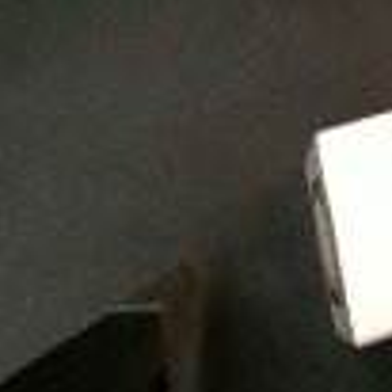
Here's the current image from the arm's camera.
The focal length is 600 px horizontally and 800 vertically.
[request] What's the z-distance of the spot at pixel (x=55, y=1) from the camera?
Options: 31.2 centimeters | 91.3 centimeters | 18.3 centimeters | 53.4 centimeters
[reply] 18.3 centimeters
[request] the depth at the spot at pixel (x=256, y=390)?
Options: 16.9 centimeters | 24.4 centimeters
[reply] 16.9 centimeters
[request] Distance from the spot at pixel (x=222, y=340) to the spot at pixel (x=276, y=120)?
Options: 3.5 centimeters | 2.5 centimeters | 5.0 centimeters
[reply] 5.0 centimeters
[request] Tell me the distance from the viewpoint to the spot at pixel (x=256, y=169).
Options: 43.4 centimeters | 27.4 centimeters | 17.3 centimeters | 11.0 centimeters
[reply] 17.3 centimeters
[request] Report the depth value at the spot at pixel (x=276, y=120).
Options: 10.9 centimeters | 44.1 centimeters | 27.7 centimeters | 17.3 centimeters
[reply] 17.3 centimeters
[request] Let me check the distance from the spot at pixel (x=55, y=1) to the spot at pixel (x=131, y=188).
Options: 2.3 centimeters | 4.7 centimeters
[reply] 4.7 centimeters
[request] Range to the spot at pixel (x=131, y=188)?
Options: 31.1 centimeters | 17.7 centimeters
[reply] 17.7 centimeters
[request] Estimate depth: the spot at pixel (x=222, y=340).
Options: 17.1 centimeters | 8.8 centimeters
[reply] 17.1 centimeters
